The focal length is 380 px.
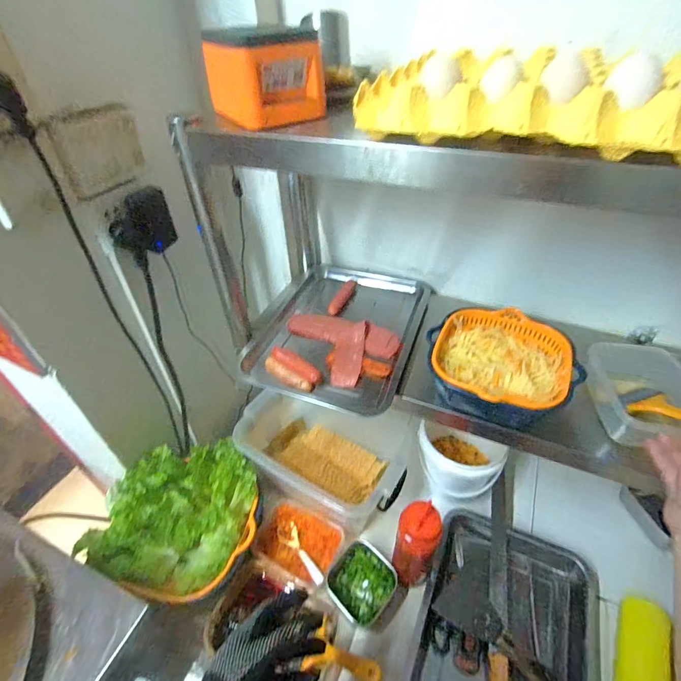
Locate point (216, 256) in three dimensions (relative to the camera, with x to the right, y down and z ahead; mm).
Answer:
(-186, -125, 569)

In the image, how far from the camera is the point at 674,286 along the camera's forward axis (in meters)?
0.608

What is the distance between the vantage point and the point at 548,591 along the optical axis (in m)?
0.663

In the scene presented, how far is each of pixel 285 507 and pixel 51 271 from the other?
580 millimetres

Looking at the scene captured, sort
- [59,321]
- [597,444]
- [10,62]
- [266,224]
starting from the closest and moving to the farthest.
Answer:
[10,62] → [597,444] → [59,321] → [266,224]

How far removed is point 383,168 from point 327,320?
0.957ft

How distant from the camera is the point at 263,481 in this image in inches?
31.00

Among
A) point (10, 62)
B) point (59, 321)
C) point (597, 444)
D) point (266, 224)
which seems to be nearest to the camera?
point (10, 62)

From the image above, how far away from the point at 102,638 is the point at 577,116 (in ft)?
2.550

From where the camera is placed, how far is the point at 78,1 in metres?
0.431

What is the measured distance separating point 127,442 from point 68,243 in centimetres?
45.0

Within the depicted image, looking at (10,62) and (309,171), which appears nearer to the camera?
(10,62)

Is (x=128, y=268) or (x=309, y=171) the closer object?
(x=128, y=268)

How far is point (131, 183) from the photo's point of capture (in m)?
0.536

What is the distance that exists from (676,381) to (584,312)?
0.659 ft

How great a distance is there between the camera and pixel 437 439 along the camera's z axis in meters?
0.867

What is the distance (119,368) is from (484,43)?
87.4cm

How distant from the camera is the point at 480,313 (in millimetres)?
604

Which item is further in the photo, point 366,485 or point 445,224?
point 366,485

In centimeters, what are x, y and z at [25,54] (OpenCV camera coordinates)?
(-33.3, -30.3, 40.3)

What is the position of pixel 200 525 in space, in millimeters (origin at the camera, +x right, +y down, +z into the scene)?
(-264, 349, 718)

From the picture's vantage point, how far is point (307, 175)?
2.350 ft

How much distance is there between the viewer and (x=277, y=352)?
0.617 metres
